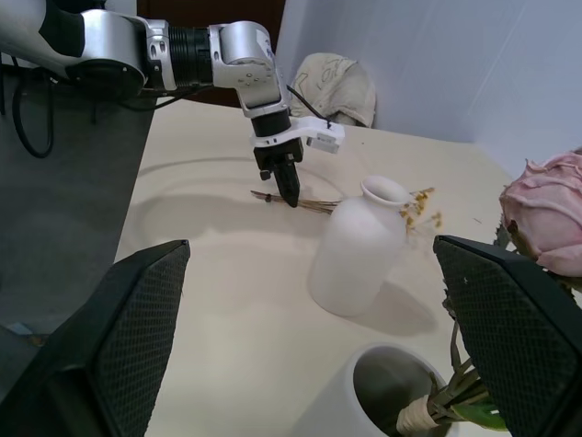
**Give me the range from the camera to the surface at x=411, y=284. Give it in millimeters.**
444 mm

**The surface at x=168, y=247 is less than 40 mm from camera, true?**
no

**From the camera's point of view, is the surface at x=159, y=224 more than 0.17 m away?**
yes

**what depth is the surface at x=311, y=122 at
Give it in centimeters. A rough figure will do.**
44 cm

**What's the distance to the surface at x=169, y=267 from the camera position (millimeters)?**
85 mm

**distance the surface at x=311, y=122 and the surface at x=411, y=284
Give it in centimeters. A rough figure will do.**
23 cm

